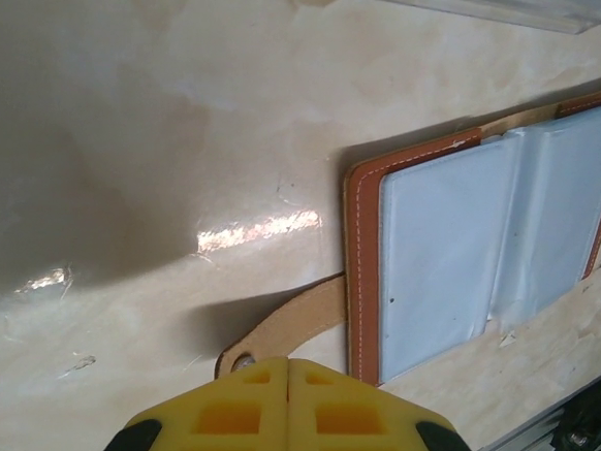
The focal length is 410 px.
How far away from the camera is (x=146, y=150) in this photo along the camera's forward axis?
3.77 inches

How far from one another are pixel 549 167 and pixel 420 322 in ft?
0.256

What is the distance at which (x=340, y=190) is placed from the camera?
0.426ft

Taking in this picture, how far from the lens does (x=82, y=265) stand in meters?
0.099

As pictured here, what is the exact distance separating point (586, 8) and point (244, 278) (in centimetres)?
15.9

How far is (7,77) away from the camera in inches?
3.06

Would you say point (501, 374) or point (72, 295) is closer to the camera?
point (72, 295)

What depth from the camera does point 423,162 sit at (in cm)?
13.4

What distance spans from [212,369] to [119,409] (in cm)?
3.0

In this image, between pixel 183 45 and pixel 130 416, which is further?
pixel 130 416

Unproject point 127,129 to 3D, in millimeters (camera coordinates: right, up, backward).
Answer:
(-40, 22, -92)

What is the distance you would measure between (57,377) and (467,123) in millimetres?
153

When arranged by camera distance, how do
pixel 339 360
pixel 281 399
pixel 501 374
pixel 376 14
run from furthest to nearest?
pixel 501 374 > pixel 339 360 > pixel 376 14 > pixel 281 399

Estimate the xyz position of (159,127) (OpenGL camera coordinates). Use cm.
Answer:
(-3.4, 2.3, -9.6)

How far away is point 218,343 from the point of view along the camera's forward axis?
0.129 metres

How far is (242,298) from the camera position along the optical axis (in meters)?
0.127

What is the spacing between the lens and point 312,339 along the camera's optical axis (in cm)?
15.1

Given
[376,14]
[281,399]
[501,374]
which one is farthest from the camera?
[501,374]

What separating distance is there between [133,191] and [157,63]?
0.100 feet

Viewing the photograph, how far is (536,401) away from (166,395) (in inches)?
11.08

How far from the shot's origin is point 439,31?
12.5 centimetres

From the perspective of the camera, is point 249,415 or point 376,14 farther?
point 376,14

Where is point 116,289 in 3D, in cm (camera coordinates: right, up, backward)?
(-4.9, -1.7, -10.5)
